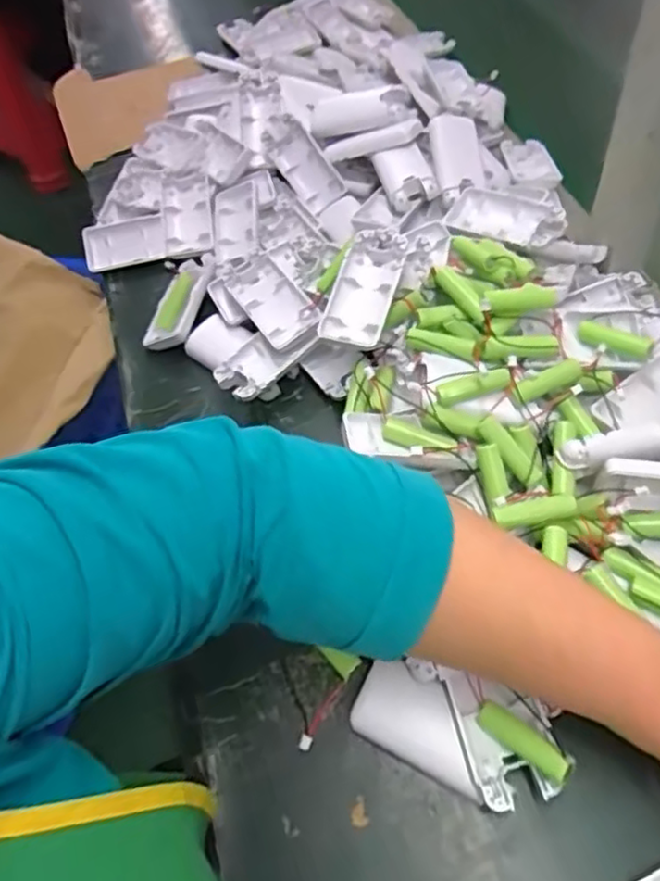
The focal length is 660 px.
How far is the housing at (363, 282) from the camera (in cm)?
48.0
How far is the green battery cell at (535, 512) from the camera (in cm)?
38.8
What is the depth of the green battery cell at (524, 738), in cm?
33.9
